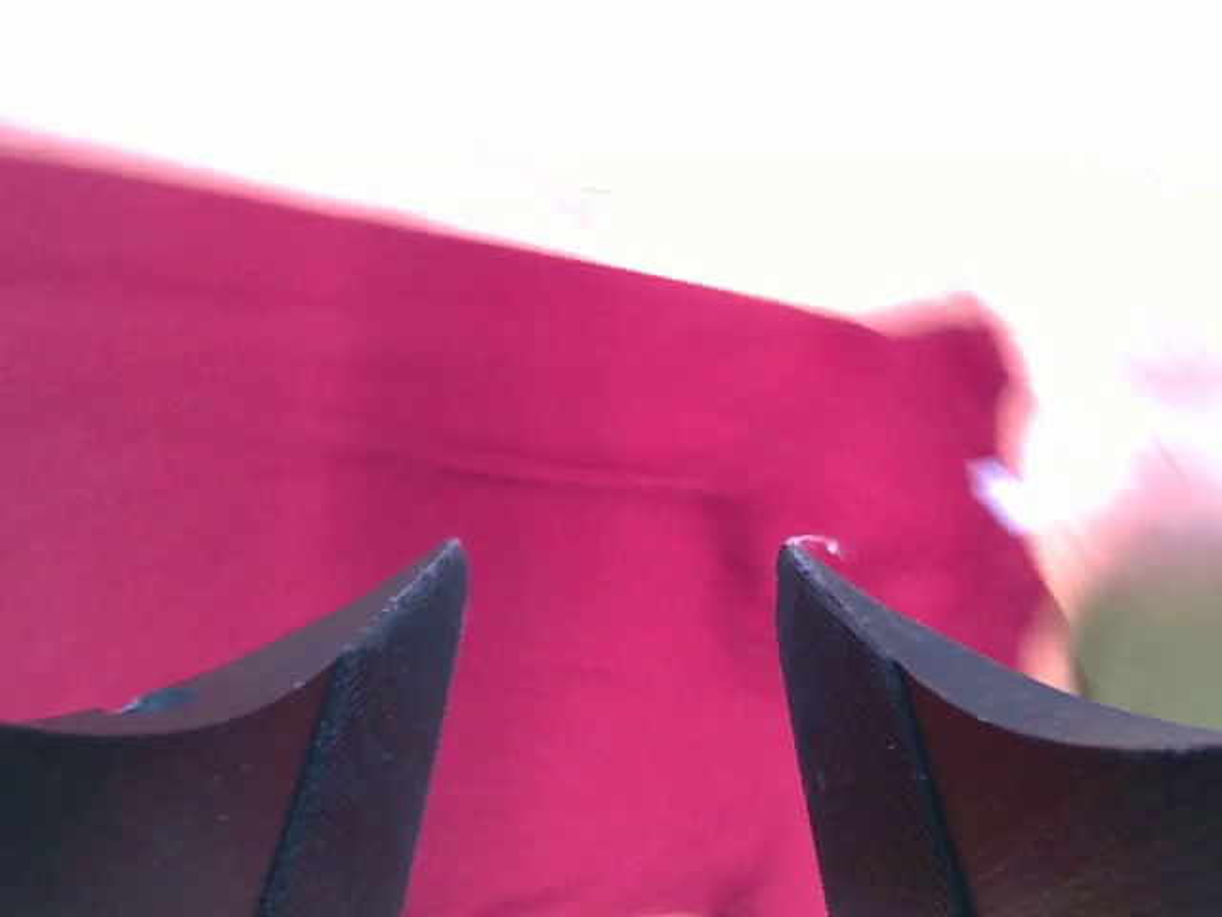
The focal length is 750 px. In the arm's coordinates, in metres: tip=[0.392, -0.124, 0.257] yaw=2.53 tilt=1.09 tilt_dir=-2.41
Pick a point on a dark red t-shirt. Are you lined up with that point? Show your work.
Dark red t-shirt: at (260, 400)
Where the gripper would land if it went straight down: (432, 584)
Offset right in the picture ≈ -0.084 m
Offset up in the picture ≈ 0.083 m
Picture right, in the arm's axes = (cos(yaw), sin(yaw)) = (cos(2.53), sin(2.53)) = (-0.819, 0.574)
Picture up, in the arm's axes = (-sin(yaw), cos(yaw)) = (-0.574, -0.819)
Move = offset right × picture right + offset up × picture up = -0.084 × (-0.819, 0.574) + 0.083 × (-0.574, -0.819) = (0.021, -0.116) m
Goal = tip + move = (0.392, -0.124) + (0.021, -0.116) = (0.413, -0.240) m
Length of the move = √(0.021² + (-0.116)²) = 0.118 m
Lined up (within 0.02 m)? 0.118 ≥ 0.02, so no
